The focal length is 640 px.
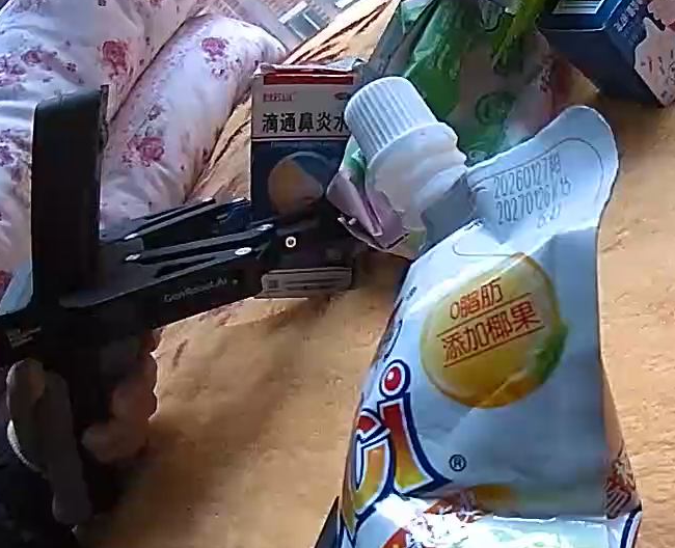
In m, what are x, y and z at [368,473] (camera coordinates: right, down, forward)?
(0.004, 0.030, 0.095)

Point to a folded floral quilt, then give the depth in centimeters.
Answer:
(66, 74), 61.4 centimeters

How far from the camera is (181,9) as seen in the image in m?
0.740

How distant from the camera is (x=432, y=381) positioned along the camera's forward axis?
0.093 metres

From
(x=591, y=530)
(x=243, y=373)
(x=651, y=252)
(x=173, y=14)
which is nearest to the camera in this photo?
(x=591, y=530)

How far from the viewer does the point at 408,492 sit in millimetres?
88

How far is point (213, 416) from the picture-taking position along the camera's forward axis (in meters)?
0.317

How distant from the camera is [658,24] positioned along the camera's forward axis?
9.01 inches

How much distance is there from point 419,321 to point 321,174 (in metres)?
0.217

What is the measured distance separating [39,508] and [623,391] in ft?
1.074

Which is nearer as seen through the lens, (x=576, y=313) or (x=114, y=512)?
(x=576, y=313)

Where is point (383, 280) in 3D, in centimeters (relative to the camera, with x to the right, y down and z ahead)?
(2.1, 0.3, 28.9)

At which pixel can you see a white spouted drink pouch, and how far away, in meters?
(492, 364), 0.089 meters

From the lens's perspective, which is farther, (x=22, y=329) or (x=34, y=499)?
(x=34, y=499)

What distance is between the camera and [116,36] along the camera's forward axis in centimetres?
65.4

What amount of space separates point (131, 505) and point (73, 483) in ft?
0.126

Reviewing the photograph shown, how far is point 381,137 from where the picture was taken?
0.118m

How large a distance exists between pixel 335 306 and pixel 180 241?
9.5 cm

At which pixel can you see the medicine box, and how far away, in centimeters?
(300, 136), 29.9 centimeters

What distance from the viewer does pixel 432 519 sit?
0.271 ft
